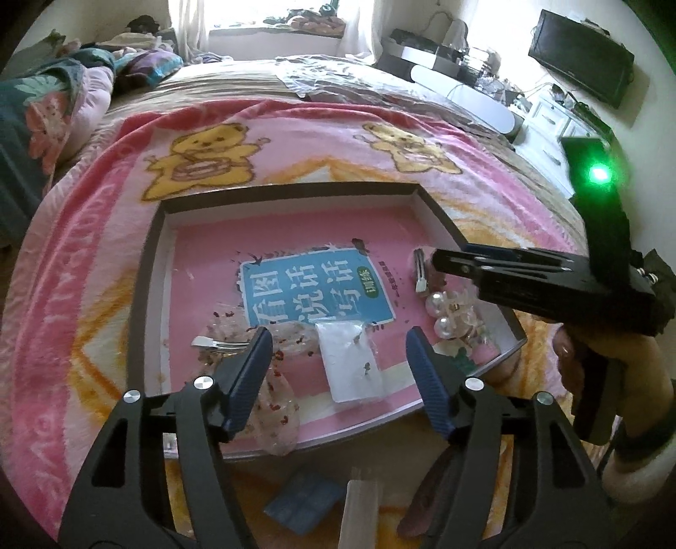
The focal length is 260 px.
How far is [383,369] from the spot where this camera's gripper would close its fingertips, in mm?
79

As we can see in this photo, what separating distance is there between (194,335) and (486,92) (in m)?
2.276

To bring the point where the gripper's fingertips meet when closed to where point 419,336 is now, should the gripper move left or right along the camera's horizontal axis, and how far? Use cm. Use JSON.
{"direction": "right", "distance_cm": 3.6}

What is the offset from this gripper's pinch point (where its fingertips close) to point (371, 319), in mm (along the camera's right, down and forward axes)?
(28, 7, 82)

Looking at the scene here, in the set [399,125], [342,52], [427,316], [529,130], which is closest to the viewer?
[427,316]

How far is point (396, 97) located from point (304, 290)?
0.807 metres

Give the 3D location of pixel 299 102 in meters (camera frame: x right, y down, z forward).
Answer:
(-0.085, -0.377, 0.498)

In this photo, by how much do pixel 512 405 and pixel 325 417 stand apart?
126mm

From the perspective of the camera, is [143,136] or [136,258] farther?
[143,136]

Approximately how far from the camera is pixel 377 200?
0.981ft

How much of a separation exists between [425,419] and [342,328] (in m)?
0.098

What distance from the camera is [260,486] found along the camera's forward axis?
0.118m

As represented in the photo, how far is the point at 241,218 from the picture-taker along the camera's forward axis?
0.841ft

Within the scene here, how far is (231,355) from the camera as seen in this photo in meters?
0.137

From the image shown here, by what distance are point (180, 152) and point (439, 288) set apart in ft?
1.357

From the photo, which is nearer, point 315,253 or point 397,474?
point 397,474

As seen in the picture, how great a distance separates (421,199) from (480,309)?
150 millimetres

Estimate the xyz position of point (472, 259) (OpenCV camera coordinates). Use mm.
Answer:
(96, -7, 167)

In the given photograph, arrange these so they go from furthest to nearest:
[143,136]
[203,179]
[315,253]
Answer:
1. [143,136]
2. [203,179]
3. [315,253]

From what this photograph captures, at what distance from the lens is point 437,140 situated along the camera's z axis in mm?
536

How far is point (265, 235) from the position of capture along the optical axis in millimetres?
251

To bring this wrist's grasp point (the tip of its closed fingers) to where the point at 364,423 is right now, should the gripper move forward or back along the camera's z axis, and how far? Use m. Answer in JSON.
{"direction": "forward", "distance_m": 0.020}

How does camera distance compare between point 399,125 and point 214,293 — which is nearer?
point 214,293

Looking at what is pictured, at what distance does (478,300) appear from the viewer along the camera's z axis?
0.236 meters

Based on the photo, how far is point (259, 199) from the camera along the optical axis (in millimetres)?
254

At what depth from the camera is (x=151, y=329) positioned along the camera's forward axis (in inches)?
6.13

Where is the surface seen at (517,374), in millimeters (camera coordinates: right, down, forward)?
(183, 107, 201)
